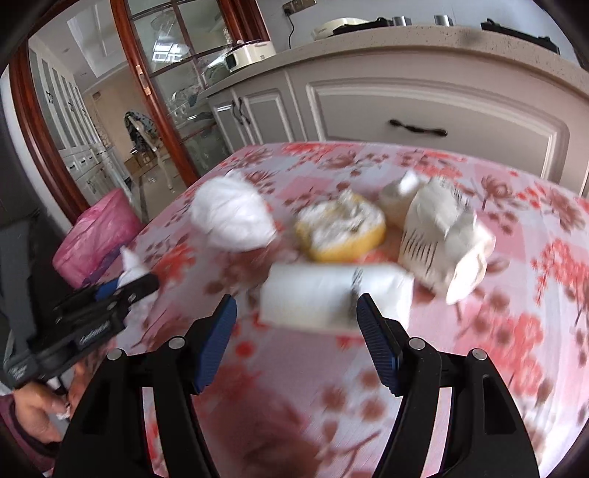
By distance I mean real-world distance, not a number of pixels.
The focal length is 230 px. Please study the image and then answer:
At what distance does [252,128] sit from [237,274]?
0.843m

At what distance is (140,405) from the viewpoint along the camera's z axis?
0.052m

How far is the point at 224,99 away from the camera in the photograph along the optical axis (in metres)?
0.851

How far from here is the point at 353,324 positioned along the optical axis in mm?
118

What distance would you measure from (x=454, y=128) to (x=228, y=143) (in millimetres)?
1146

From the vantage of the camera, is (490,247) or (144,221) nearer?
(490,247)

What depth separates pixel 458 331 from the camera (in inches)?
4.24

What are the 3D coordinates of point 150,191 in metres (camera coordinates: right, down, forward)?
(-2.025, -0.720, 2.605)

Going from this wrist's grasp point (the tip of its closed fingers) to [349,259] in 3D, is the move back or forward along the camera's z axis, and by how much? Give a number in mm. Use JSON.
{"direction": "forward", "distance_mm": 39}

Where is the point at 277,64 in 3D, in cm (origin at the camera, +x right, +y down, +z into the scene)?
(-5.1, -48.2, 47.1)

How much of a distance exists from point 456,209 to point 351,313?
91mm

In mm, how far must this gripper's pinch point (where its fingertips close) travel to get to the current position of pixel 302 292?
9

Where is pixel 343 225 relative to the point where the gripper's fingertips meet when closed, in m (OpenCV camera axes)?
(0.032, -0.049, 0.031)

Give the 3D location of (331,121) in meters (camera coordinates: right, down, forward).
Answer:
(0.089, -0.317, 0.527)

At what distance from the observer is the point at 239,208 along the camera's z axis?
18.3 cm

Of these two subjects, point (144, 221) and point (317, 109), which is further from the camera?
point (144, 221)

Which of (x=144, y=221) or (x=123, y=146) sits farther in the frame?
(x=123, y=146)

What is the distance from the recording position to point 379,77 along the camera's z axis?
33.7 centimetres

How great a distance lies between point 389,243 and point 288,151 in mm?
273

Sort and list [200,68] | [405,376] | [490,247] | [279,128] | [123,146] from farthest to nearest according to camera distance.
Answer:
[123,146], [200,68], [279,128], [490,247], [405,376]

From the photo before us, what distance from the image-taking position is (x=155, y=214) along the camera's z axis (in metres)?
1.920

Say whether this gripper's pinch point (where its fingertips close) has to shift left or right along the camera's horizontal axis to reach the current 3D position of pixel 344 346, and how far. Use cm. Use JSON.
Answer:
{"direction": "right", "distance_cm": 2.8}

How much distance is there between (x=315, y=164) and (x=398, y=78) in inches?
10.06

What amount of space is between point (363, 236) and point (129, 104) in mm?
5913

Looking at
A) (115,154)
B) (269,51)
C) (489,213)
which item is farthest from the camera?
(115,154)

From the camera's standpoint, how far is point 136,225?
1.197 feet

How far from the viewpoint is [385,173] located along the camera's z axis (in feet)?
0.810
